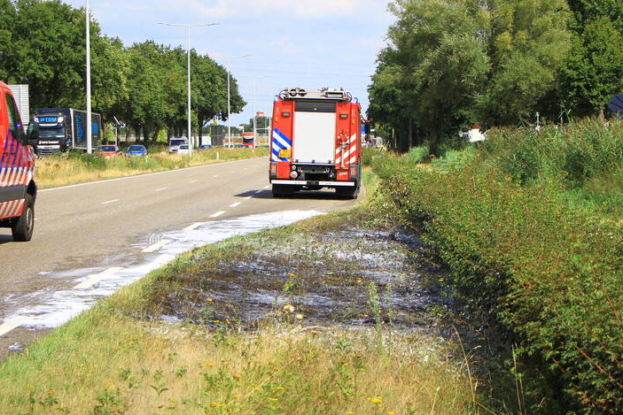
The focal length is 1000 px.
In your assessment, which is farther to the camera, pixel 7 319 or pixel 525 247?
pixel 7 319

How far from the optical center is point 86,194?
28308 mm

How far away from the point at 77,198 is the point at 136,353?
2023cm

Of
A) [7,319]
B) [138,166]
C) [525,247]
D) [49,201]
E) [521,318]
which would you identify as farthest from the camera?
[138,166]

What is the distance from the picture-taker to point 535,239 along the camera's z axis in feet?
22.7

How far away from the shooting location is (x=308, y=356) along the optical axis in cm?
631

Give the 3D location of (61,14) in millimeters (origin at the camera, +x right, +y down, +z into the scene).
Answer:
(-16671, -12884, 66585)

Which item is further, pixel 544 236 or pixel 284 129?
pixel 284 129

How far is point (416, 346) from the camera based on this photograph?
7167 mm

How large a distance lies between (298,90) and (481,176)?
13.6m

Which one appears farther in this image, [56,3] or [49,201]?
[56,3]

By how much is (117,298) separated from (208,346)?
248 centimetres

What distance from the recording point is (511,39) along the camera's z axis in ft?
194

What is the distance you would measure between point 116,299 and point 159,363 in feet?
9.68

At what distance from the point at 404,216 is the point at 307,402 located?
10.9 m

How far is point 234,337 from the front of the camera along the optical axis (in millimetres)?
7199

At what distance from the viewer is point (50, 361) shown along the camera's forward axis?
6466mm

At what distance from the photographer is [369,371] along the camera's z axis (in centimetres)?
609

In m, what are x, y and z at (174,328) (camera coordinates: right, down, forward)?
(-1.07, 0.95, 7.77)

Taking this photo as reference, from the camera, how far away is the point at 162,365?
20.3ft

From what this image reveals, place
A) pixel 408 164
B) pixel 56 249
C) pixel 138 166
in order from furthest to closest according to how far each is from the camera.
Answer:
pixel 138 166
pixel 408 164
pixel 56 249

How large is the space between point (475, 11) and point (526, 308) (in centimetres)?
5699

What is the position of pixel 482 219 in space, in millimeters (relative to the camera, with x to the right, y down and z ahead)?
(1477, 100, 8638)
